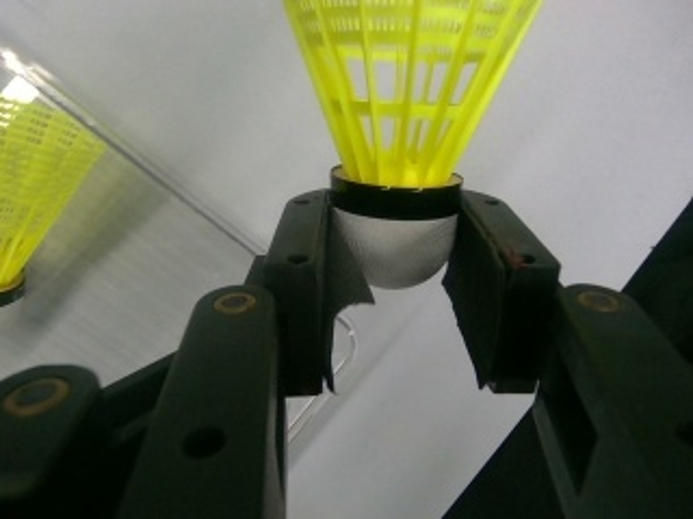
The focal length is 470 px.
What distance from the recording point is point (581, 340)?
2.59 inches

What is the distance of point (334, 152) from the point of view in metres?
0.205

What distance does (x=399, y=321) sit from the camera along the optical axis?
22.1 cm

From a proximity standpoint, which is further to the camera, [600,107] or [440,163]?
[600,107]

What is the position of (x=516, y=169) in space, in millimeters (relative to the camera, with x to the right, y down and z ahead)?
(83, -44, 224)

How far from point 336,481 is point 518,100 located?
201 millimetres

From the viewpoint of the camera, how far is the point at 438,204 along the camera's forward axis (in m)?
0.095

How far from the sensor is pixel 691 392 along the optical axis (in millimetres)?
56

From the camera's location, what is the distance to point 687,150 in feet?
0.801

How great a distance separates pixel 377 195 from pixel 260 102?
122 mm

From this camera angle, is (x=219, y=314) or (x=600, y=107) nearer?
(x=219, y=314)

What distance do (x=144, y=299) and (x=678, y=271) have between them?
325 millimetres

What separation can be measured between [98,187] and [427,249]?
14.7 cm

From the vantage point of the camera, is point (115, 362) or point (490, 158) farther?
point (490, 158)

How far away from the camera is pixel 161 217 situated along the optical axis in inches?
7.61

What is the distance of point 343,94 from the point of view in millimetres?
90

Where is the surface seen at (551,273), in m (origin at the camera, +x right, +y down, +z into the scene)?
(0.035, 0.002, 0.078)
